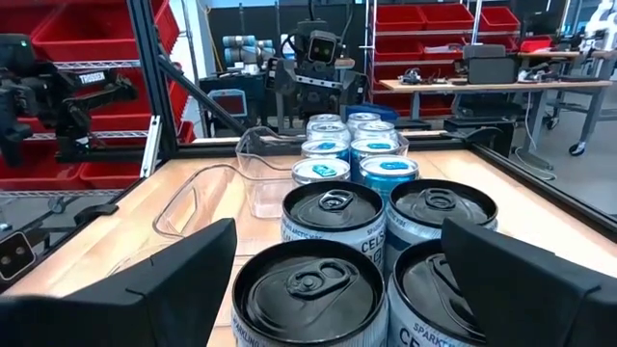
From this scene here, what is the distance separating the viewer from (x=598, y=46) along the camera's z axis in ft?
11.737

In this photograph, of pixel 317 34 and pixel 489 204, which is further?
pixel 317 34

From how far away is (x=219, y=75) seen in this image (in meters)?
3.287

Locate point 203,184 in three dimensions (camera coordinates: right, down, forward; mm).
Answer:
(-204, 20, 595)

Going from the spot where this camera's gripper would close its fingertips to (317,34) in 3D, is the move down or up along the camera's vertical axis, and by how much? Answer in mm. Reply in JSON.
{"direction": "up", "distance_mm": 258}

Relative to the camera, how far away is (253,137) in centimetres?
59.8

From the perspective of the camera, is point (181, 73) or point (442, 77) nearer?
point (181, 73)

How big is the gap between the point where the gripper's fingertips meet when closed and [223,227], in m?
0.040

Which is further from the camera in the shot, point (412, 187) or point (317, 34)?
point (317, 34)

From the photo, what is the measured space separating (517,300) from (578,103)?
547.2 centimetres

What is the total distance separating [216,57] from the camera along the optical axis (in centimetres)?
369.9

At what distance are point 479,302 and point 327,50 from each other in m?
0.523

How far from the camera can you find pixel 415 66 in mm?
3819

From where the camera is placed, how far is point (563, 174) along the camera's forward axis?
119.18 inches

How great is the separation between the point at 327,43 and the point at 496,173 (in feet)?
1.351

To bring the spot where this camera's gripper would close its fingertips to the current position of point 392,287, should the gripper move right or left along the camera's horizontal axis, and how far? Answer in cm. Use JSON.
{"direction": "right", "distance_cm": 2.2}

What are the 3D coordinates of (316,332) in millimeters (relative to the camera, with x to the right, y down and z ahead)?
(2, 54, 106)

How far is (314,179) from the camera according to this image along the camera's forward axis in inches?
10.39

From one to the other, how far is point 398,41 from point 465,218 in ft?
14.251

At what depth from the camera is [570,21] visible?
406.8 cm

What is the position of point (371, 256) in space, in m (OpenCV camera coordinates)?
(0.031, 0.043, 0.161)

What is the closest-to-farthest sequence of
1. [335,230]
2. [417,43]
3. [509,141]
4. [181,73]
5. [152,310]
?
[152,310]
[335,230]
[181,73]
[509,141]
[417,43]

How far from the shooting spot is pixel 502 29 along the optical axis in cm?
423.0

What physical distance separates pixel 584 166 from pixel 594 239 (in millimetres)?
3751

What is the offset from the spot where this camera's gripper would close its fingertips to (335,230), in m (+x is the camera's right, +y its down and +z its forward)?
(0.002, 0.009, 0.044)

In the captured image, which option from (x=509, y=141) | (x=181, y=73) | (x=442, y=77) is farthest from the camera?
(x=442, y=77)

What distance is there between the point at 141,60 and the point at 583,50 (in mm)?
4810
